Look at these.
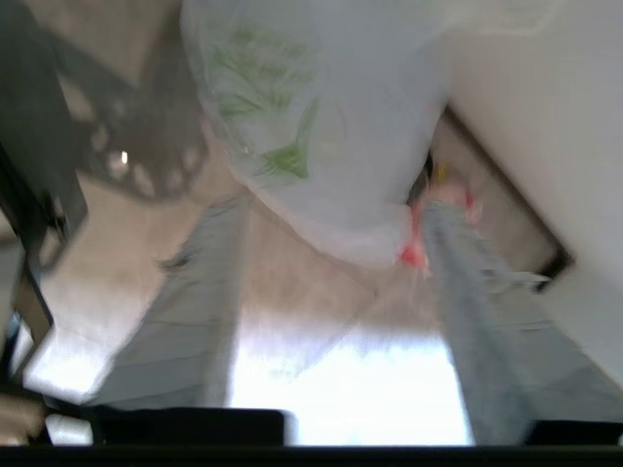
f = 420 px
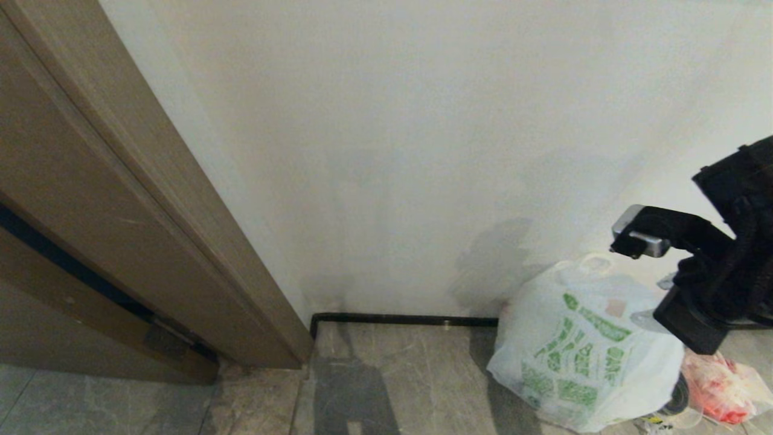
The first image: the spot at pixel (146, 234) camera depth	736 mm
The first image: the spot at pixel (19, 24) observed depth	568 mm
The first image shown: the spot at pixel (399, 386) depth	1116 mm
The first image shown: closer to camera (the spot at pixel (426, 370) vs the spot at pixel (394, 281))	The spot at pixel (394, 281)
